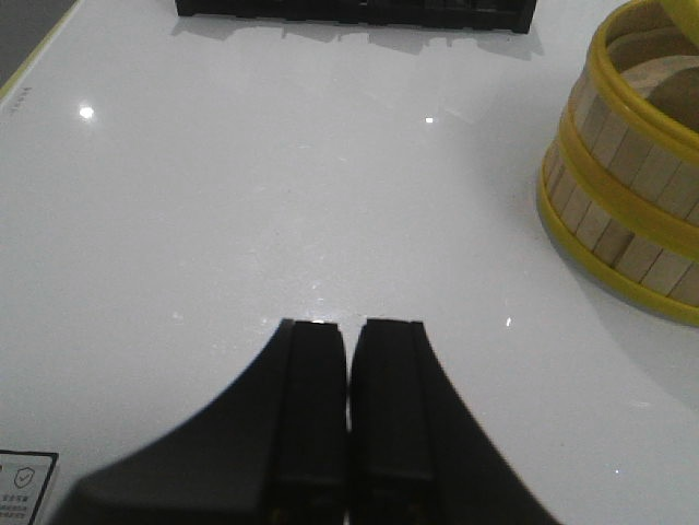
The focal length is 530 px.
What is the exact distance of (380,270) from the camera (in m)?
0.386

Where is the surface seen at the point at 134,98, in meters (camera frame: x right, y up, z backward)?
(-0.207, 0.133, -0.518)

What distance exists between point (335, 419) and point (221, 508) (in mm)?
25

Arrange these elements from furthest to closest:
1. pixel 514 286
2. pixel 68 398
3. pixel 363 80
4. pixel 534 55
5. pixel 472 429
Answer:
pixel 534 55
pixel 363 80
pixel 514 286
pixel 68 398
pixel 472 429

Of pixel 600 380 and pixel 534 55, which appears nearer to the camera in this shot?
pixel 600 380

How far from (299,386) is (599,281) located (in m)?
0.349

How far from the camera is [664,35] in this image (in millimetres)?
400

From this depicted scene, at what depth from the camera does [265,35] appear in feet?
1.983

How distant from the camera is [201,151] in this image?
468mm

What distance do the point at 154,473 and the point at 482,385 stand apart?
0.953 feet

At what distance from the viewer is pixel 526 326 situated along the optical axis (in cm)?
35.8

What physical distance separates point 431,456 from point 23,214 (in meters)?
0.430

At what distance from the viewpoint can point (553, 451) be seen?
11.98 inches

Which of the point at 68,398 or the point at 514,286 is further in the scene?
the point at 514,286

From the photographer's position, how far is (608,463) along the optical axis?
301mm

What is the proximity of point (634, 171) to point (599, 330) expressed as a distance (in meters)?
0.107

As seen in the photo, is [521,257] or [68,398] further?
[521,257]

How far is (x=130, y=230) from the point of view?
40.6cm

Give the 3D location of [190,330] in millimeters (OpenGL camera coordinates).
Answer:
(-104, -60, -349)

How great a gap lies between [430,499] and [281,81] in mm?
517

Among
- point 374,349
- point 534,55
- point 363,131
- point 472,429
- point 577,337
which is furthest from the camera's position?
point 534,55

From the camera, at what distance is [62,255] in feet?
1.273

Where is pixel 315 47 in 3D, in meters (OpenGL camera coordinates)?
(-0.039, 0.209, -0.589)
